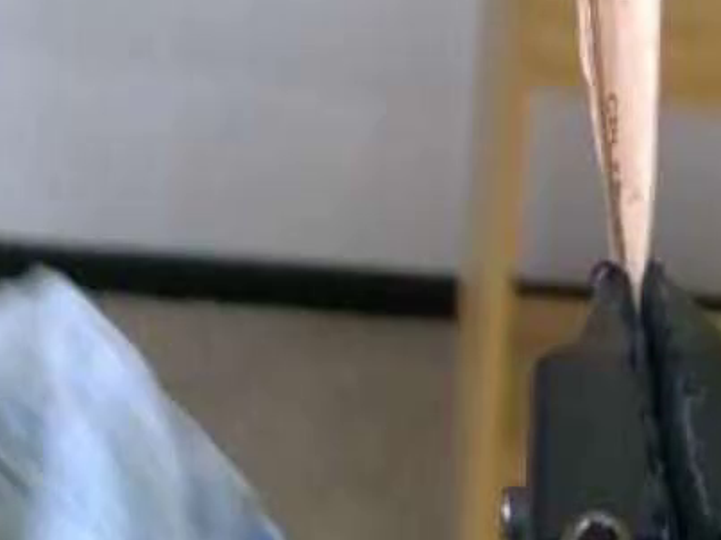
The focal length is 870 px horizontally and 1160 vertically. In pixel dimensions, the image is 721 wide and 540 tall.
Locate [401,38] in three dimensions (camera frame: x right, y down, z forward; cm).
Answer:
(5.4, -21.0, 107.1)

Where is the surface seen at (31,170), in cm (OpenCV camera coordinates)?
(-39.2, -9.0, 119.0)

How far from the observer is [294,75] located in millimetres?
1103

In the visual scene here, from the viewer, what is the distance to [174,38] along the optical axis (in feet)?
3.637

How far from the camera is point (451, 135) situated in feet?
3.612

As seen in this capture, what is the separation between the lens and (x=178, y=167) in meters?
1.161

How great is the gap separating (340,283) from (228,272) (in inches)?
5.63

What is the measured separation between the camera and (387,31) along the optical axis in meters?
1.070

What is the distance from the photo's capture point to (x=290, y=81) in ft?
3.627

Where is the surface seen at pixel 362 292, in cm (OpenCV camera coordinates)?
(0.8, 2.2, 117.8)

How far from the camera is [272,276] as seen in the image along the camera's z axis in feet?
3.886

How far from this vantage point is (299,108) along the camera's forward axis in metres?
1.116

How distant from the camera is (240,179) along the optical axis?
45.49 inches
